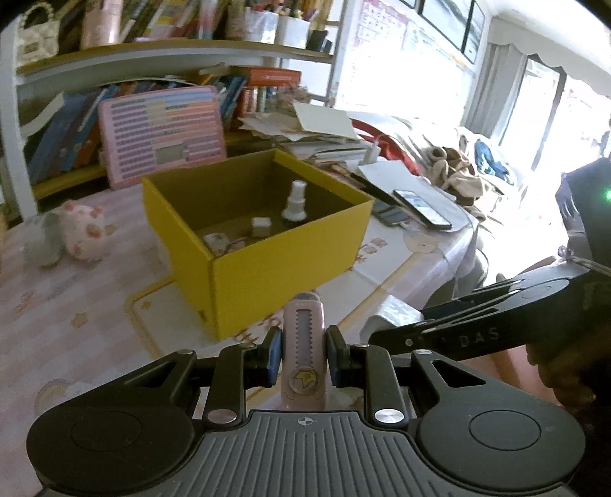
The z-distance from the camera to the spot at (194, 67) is 68.0 cm.
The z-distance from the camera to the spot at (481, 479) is 3.4 cm.
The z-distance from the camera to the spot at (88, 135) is 47.6 cm.
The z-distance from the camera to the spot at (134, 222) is 44.1 cm.
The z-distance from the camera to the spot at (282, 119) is 71.9 cm.
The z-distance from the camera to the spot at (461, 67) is 202.6 cm.
